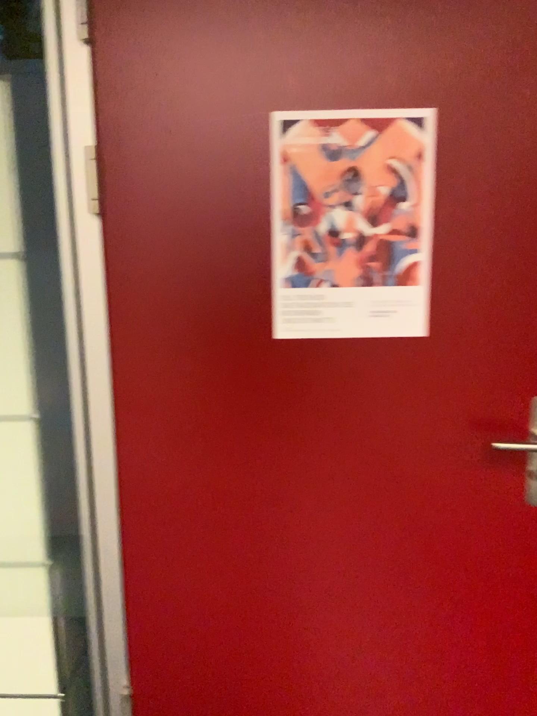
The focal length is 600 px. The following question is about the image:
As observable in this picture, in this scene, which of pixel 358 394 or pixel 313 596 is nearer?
pixel 358 394

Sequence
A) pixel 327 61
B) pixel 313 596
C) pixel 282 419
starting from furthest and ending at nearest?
pixel 313 596 → pixel 282 419 → pixel 327 61

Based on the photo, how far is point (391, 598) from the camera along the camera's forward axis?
1.28 m

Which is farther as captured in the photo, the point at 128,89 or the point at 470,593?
the point at 470,593

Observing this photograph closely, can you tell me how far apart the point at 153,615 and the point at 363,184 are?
99 centimetres

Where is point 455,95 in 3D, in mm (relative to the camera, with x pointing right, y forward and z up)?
(345, 1093, 466)

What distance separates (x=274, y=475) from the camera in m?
1.24

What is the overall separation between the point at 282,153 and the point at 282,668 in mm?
1083

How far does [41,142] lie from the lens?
101 inches

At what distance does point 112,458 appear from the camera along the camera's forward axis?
1221mm

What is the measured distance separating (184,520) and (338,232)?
26.2 inches

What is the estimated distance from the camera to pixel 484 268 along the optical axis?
1.14m

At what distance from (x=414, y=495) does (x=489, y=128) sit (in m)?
0.73

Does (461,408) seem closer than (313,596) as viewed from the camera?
Yes

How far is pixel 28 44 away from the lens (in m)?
1.44

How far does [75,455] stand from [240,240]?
0.55m

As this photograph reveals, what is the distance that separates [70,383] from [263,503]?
0.46 meters

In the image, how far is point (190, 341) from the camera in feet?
3.85

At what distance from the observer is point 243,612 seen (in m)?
1.29

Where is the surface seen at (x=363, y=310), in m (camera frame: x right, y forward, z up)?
(0.19, 1.16, 0.08)

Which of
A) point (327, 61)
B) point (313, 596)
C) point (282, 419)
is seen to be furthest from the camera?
point (313, 596)

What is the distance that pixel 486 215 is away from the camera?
1.13m

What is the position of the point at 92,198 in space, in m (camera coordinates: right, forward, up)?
(-0.33, 1.13, 0.29)
